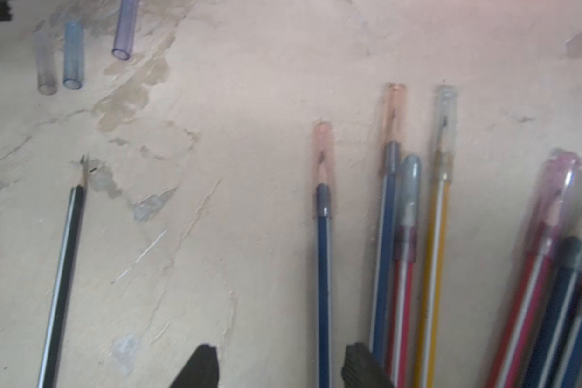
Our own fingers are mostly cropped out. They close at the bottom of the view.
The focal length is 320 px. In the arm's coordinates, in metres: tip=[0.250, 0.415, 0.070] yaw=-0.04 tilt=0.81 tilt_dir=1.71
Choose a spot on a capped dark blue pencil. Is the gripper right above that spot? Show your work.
Capped dark blue pencil: pixel (323, 299)
Going straight down, the gripper lands at: (304, 345)
Gap right in the image ~ 0.009 m
Gap up in the image ~ 0.019 m
Image right, in the arm's axes = (cos(yaw), sin(yaw)) = (cos(-0.04), sin(-0.04)) = (0.999, -0.040)
Image up, in the arm's axes = (-sin(yaw), cos(yaw)) = (0.040, 0.999)
Move = gap right * image right + gap up * image up = 0.009 * (0.999, -0.040) + 0.019 * (0.040, 0.999) = (0.010, 0.019) m
New position = tip + move = (0.250, 0.415) + (0.010, 0.019) = (0.260, 0.434) m
Distance to move = sqrt(0.010**2 + 0.019**2) = 0.021 m
Lined up (within 0.02 m)? 0.021 >= 0.02, so no
